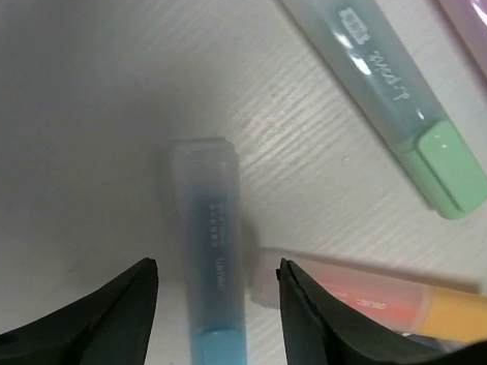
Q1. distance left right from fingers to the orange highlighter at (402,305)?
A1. Right: 79 millimeters

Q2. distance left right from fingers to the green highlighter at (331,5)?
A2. Right: 38 millimeters

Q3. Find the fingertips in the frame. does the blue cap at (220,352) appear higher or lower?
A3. Lower

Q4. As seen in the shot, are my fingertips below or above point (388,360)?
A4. Above

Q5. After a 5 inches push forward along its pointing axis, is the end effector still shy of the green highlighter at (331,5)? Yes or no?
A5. No

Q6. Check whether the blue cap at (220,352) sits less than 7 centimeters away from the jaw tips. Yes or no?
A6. Yes

